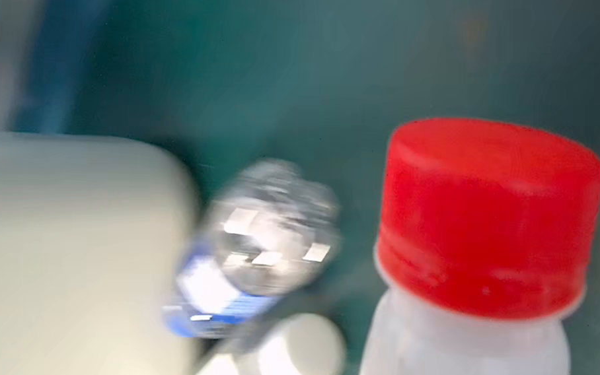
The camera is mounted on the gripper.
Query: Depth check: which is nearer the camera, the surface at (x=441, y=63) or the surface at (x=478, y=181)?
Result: surface at (x=478, y=181)
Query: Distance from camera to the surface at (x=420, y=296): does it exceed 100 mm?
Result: No.
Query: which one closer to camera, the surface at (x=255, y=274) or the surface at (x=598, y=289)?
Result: surface at (x=598, y=289)
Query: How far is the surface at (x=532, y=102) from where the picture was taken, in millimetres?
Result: 166
